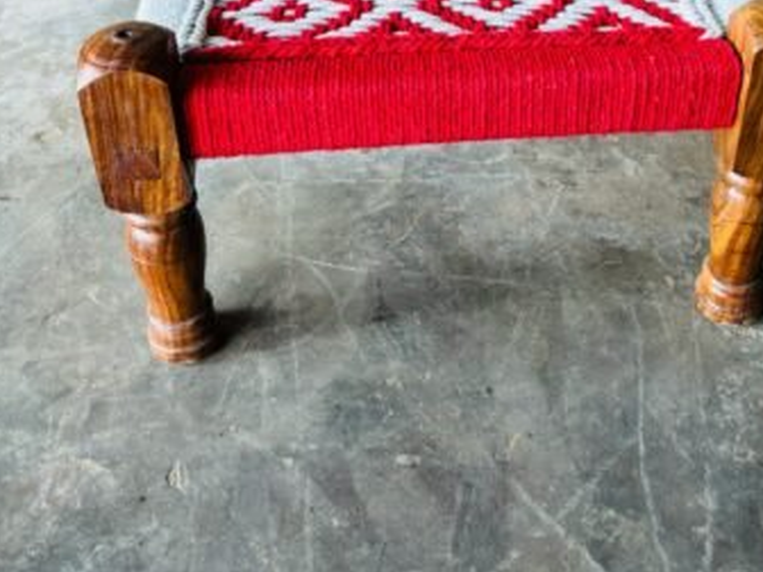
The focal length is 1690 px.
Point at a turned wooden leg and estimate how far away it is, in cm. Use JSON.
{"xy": [148, 178], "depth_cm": 113.7}
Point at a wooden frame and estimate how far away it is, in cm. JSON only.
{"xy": [169, 164], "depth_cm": 113.2}
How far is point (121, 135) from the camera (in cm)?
111.7
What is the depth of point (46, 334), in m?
1.257
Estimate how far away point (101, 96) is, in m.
1.099
